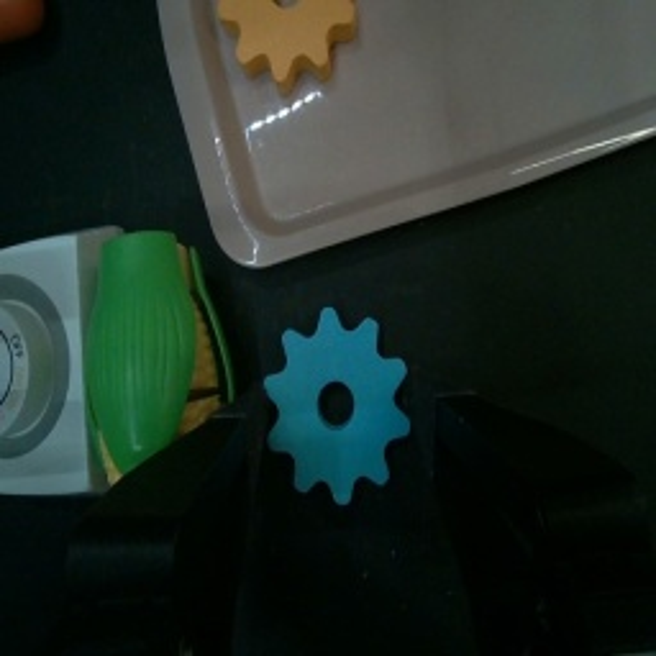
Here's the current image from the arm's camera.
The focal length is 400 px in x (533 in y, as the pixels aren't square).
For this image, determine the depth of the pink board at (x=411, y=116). The z-distance from the camera to the pink board at (x=411, y=116) is 14.5 cm.
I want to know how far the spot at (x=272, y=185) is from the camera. The image puts the spot at (x=272, y=185) at a depth of 14.8 cm.
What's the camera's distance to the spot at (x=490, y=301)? In camera coordinates, the spot at (x=490, y=301) has a depth of 14.4 cm.
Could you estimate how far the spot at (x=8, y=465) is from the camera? Seen from the camera, the spot at (x=8, y=465) lies at a depth of 12.4 cm.
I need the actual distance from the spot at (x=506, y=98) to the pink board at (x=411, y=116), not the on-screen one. The vector from the spot at (x=506, y=98) to the pink board at (x=411, y=116) has a length of 3.4 cm.
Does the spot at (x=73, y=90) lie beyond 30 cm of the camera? nope
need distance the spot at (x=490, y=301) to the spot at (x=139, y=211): The distance separating the spot at (x=490, y=301) and the spot at (x=139, y=211) is roughly 13.3 cm.
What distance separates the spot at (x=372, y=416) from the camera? The camera is separated from the spot at (x=372, y=416) by 14.2 cm.
